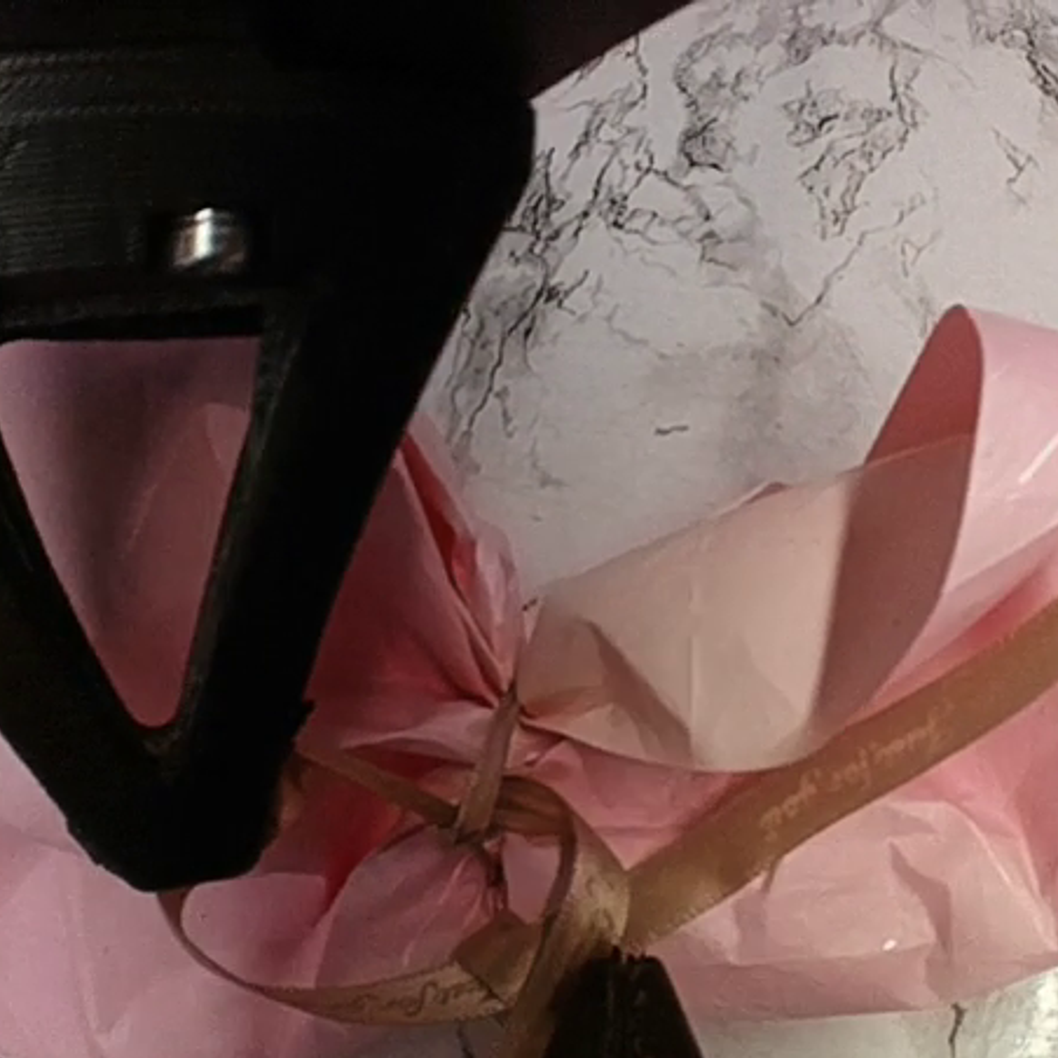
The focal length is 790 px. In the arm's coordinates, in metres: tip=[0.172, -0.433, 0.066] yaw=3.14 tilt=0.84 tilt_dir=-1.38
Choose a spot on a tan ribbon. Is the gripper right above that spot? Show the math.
Tan ribbon: at (916, 726)
Going straight down, the gripper lands at: (683, 953)
Gap right in the image ≈ 0.038 m
Gap up in the image ≈ 0.030 m
Image right, in the arm's axes = (cos(yaw), sin(yaw)) = (cos(3.14), sin(3.14)) = (-1.000, 0.002)
Image up, in the arm's axes = (-sin(yaw), cos(yaw)) = (-0.002, -1.000)
Move = gap right × image right + gap up × image up = 0.038 × (-1.000, 0.002) + 0.030 × (-0.002, -1.000) = (-0.038, -0.030) m
Target = tip + move = (0.172, -0.433) + (-0.038, -0.030) = (0.134, -0.463) m
Length of the move = √((-0.038)² + (-0.030)²) = 0.048 m
Lined up (within 0.02 m)? 0.048 ≥ 0.02, so no
